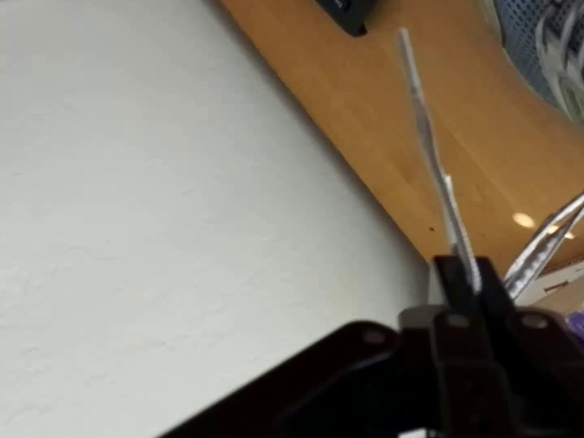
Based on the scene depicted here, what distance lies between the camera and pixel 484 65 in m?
0.401

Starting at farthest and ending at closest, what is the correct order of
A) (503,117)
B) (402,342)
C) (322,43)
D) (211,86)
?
(211,86) > (322,43) > (503,117) > (402,342)

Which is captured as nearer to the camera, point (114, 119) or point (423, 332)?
point (423, 332)

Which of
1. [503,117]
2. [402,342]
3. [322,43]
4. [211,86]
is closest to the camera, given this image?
[402,342]

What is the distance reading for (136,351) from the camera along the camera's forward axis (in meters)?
0.436

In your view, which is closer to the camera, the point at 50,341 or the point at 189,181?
the point at 50,341

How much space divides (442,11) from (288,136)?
0.203 m

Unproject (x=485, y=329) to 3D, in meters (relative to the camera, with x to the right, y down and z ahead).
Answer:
(0.041, 0.023, 0.122)

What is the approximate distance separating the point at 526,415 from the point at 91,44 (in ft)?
1.655

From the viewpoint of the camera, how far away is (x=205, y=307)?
469 millimetres

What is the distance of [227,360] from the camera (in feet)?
1.504

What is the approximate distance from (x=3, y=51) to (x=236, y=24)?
0.207m

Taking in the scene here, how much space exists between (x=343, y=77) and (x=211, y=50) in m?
0.146

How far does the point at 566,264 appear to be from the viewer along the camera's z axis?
420 mm

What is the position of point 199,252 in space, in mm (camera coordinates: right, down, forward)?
(-73, 27, 486)

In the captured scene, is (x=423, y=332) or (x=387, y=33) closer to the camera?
(x=423, y=332)

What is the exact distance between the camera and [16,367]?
0.403 m

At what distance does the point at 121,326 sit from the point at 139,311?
17 millimetres

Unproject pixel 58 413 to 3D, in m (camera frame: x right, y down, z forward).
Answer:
(-0.150, 0.126, 0.400)

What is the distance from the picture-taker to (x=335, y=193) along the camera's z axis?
1.836ft

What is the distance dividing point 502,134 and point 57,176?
0.330m

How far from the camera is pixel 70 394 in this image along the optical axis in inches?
16.04

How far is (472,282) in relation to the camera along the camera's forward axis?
0.144 m
